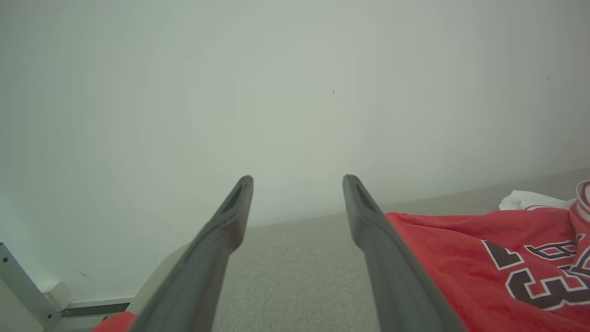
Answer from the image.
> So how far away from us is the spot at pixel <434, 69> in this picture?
Maybe 535 mm.
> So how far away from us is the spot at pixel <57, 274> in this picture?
Maybe 704 mm.
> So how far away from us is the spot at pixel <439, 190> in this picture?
Maybe 639 mm.
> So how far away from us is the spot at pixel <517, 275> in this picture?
Maybe 250 mm.
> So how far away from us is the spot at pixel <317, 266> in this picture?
Maybe 342 mm.
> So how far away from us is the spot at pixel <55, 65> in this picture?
Maybe 506 mm.
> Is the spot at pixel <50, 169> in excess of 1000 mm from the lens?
No.
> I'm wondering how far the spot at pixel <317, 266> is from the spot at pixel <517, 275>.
Straight line: 248 mm.
